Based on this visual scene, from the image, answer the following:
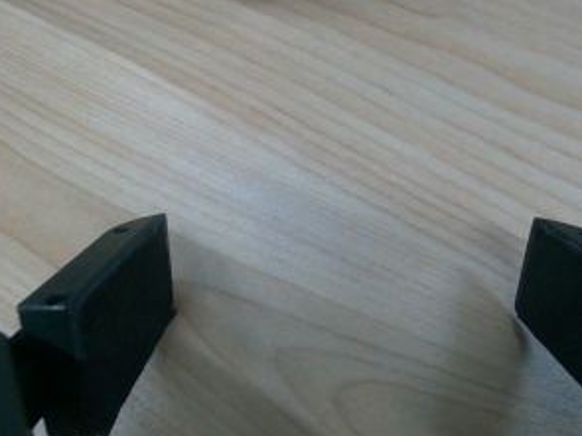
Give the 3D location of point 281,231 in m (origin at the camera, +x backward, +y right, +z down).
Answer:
(-0.110, -0.002, 0.004)

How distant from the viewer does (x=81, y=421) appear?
0.208 feet

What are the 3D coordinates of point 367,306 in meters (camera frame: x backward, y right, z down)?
(-0.101, 0.018, 0.021)

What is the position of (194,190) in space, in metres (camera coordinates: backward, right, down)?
(-0.116, -0.026, -0.007)

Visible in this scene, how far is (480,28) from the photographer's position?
5.88 inches

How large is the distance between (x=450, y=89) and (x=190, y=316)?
0.341 feet

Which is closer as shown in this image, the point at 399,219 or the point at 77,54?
the point at 399,219

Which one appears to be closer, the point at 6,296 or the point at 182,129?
the point at 6,296

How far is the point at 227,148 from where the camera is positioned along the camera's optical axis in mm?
123

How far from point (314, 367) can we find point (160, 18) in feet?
0.415

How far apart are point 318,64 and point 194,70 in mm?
40

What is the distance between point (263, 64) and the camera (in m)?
0.139

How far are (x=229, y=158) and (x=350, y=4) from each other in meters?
0.079

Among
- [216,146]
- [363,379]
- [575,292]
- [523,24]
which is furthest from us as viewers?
[523,24]

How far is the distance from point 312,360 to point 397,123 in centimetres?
7.4

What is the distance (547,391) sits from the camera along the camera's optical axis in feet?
0.304

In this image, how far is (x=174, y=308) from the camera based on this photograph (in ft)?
0.331

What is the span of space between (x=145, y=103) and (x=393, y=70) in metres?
0.079

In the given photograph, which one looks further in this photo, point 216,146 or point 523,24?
point 523,24

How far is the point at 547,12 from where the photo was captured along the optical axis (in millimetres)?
154

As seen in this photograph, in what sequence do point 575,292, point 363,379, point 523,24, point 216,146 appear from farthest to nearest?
point 523,24 → point 216,146 → point 363,379 → point 575,292

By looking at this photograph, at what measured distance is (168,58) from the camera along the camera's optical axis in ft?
0.459

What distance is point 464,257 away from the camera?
0.108 metres
